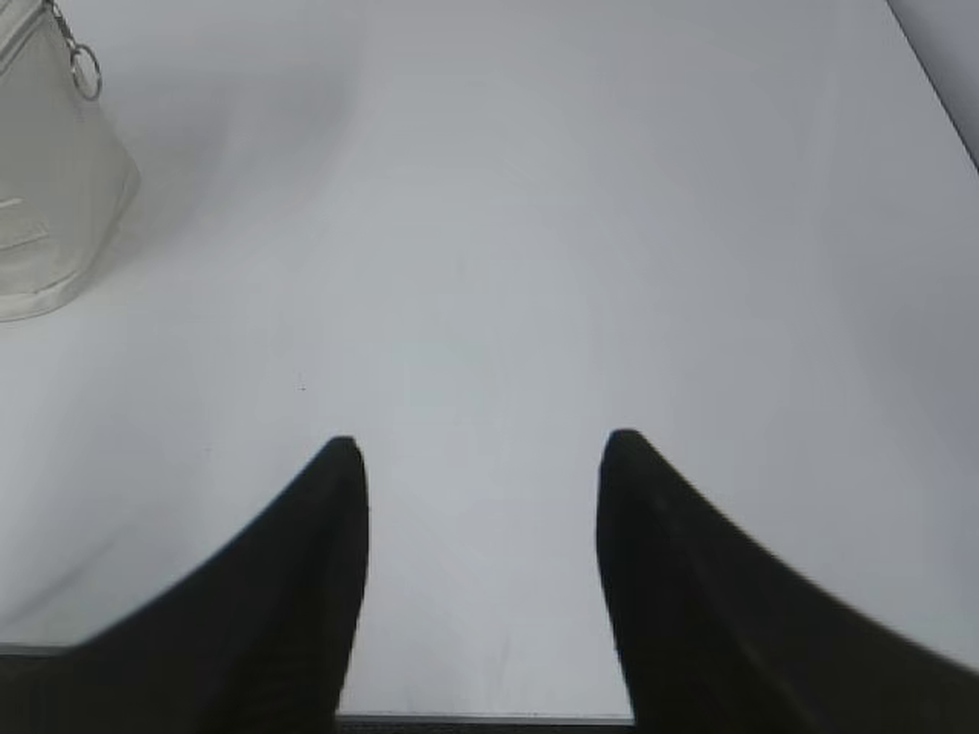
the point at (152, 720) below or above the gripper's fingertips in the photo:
below
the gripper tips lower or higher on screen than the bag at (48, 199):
lower
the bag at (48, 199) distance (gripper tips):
14.5in
